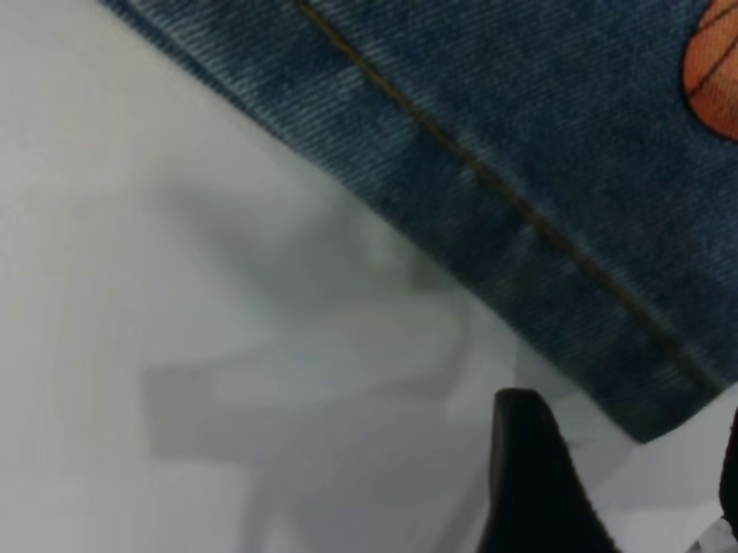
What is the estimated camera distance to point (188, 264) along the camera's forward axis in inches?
4.82

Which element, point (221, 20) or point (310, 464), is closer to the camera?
point (221, 20)

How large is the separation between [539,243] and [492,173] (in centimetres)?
1.5

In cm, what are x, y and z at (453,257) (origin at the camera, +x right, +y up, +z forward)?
(1.3, 0.5, 11.9)

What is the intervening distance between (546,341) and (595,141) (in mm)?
35

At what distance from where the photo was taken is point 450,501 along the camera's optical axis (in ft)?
0.48

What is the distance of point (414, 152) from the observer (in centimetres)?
11.2

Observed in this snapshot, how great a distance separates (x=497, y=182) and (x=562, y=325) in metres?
0.03

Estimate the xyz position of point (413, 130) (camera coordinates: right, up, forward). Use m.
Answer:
(0.006, 0.024, 0.111)

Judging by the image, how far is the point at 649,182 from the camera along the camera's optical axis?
11.6cm

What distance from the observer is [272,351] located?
5.14 inches

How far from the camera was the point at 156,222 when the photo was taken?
0.391 feet

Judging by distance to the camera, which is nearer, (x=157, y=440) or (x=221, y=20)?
(x=221, y=20)

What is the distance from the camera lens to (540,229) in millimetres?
118

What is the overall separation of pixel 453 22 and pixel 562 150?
2.7 centimetres

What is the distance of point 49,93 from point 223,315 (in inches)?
1.78

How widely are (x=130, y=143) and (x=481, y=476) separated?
9.3 centimetres

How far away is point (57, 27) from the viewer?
0.11 metres

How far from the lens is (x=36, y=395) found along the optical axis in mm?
131

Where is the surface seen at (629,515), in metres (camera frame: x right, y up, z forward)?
(0.054, -0.050, 0.153)
